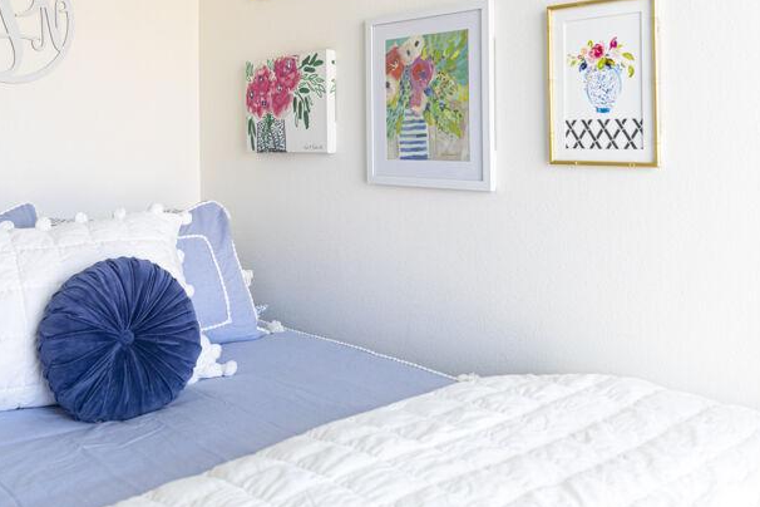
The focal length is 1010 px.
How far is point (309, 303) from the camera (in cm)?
309.7
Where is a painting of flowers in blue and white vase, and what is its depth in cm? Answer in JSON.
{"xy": [603, 82], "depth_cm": 228.3}
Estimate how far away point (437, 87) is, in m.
2.655
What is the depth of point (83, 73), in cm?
326.3
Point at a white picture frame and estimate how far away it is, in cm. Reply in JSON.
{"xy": [435, 99], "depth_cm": 266.0}
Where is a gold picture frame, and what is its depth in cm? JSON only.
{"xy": [643, 79], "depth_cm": 221.5}
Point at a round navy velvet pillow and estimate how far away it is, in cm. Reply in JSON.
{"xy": [118, 340], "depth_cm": 223.9}
